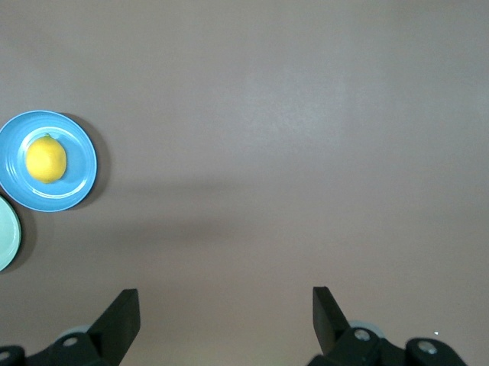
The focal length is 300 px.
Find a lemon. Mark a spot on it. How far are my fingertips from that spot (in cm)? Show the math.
Where the fingertips would meet: at (226, 291), depth ~ 16.4 cm
Lemon: at (46, 159), depth ~ 53.2 cm
Forward = object depth - fingertip depth = 53.2 - 16.4 = 36.8 cm
Right of the fingertips ~ -35.2 cm
Down from the fingertips ~ -10.4 cm
Total distance = sqrt(forward**2 + right**2 + down**2) = sqrt(36.8**2 + (-35.2)**2 + (-10.4)**2) = 52.0 cm
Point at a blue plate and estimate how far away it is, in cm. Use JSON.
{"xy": [79, 164], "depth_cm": 58.4}
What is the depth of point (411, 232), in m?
0.62
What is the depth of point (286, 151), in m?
0.60
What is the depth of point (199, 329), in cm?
64.4
